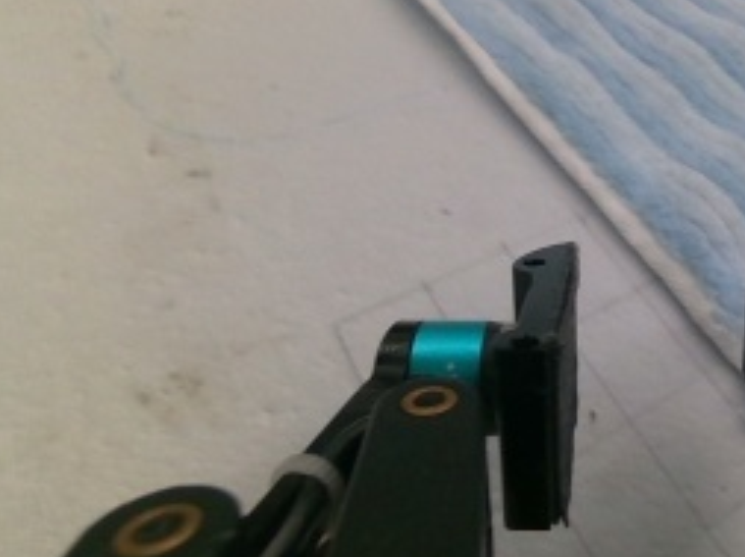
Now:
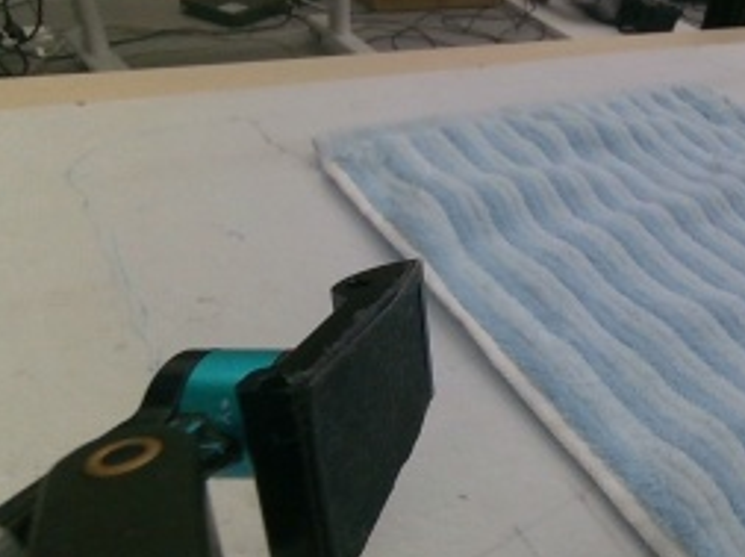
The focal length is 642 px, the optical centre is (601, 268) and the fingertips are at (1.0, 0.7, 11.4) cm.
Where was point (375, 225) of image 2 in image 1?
out of view
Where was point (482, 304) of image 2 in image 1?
[480, 20]
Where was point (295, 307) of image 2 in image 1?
[274, 23]
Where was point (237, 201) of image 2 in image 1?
out of view
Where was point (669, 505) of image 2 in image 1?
[679, 227]
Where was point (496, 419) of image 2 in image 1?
[486, 136]
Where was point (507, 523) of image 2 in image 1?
[494, 239]
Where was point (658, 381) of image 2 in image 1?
[681, 104]
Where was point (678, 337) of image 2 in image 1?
[713, 60]
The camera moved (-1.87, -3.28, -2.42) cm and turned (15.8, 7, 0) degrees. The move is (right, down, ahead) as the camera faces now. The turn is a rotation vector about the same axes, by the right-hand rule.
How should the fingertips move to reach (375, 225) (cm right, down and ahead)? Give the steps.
Match in image 1: out of view, so can't triangulate
Estimated depth: about 24.9 cm
Right of the camera = (x - centre x) * depth / focal length = (375 - 601) * 24.9 / 642 = -8.8 cm
Down from the camera = (y - centre y) * depth / focal length = (225 - 268) * 24.9 / 642 = -1.7 cm
From the fingertips = (right, down, depth) - fingertips = (-8.8, -1.7, 24.9) - (1.0, 0.7, 11.4) = (-9.8, -2.4, 13.5) cm
Between the fingers? no
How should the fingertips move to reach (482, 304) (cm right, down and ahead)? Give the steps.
Match in image 1: (480, 20)
Lens distortion: small
Corrected for the turn = (480, 20) rotated by (-15.8, -7, 0) degrees = (407, 204)
Disparity in y = 204 - 304 = -100 px
Pixels from centre = 204 - 268 = -64 px
Depth = (focal length * move down - pixels from centre * move ahead) / disparity = (642 * (-3.28) - (-64) * (-2.42)) / (-100) = (-2105.76 - 154.88) / (-100) = -2260.64 / (-100) = 22.6 cm
Right of the camera = (x - centre x) * depth / focal length = (482 - 601) * 22.6 / 642 = -4.2 cm
Down from the camera = (y - centre y) * depth / focal length = (304 - 268) * 22.6 / 642 = 1.3 cm
From the fingertips = (right, down, depth) - fingertips = (-4.2, 1.3, 22.6) - (1.0, 0.7, 11.4) = (-5.2, 0.6, 11.2) cm
Between the fingers? no
